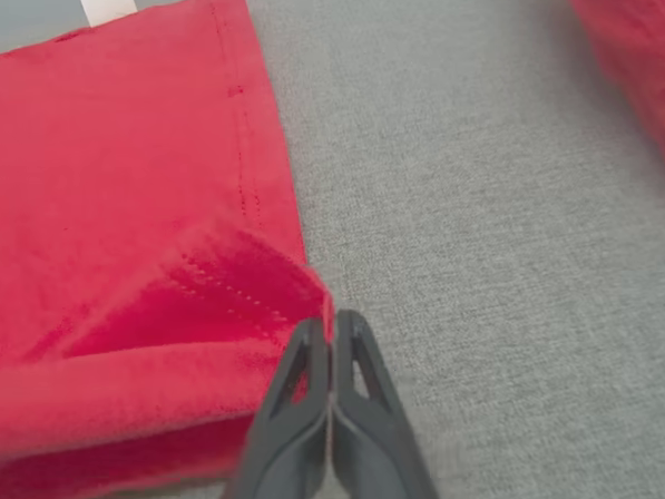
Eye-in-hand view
So is point (x=411, y=359) further from the camera than 7.5 cm, would you say? (Y/N) -> Y
Is point (x=329, y=18) more remote from the camera than point (x=26, y=202)? (Y/N) -> Y
how far is it point (x=26, y=202) to point (x=404, y=94)
I need it in cm. -> approx. 14.6 cm
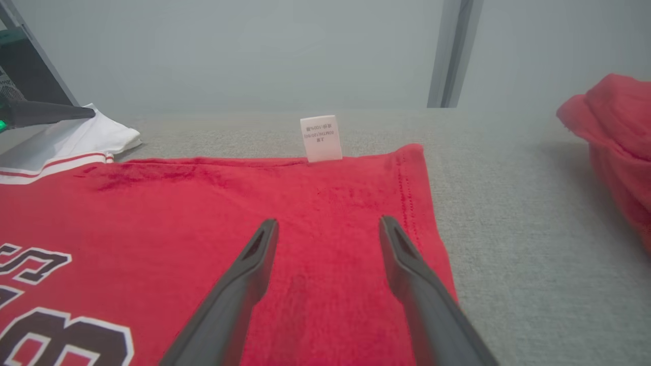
So is the cloth located at (x=327, y=222) further from the camera than 8 cm, would you say? (Y/N) -> Y
Is point (x=424, y=322) more remote from the camera than point (x=104, y=301)? (Y/N) -> N
how far is it point (x=424, y=322) to the cloth located at (x=327, y=222)
I need it in cm. -> approx. 9.1 cm
